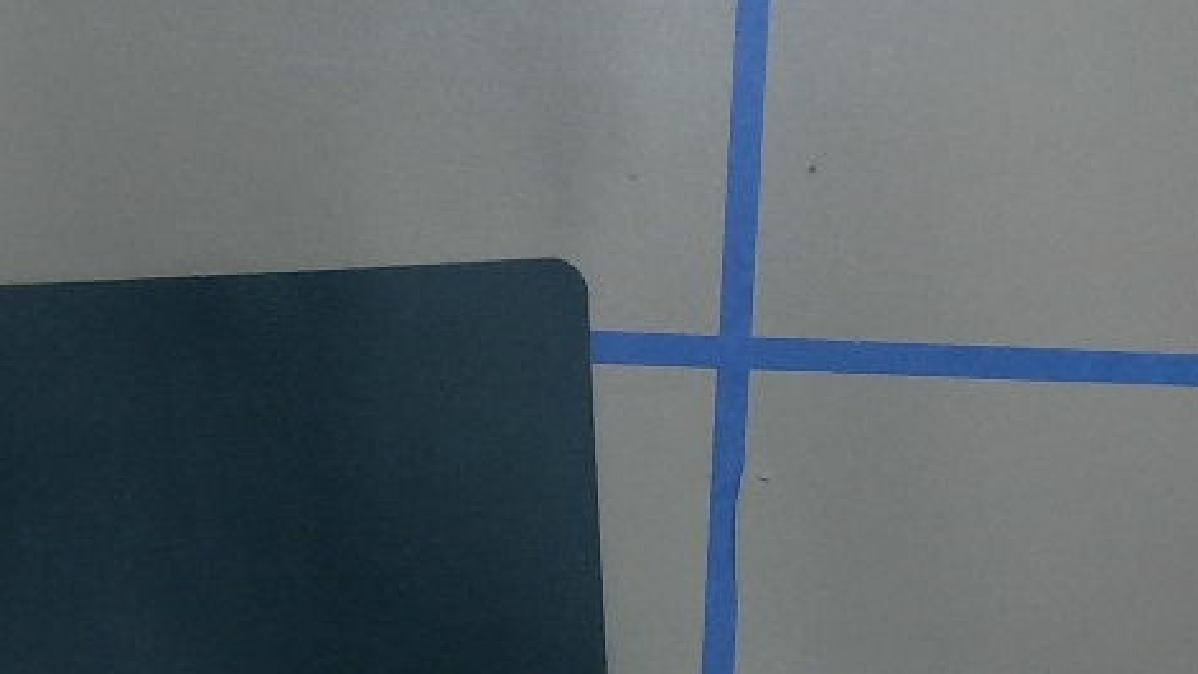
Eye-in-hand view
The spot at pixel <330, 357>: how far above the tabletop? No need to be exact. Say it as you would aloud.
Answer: zero centimetres
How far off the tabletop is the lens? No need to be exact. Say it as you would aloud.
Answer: thirty-five centimetres
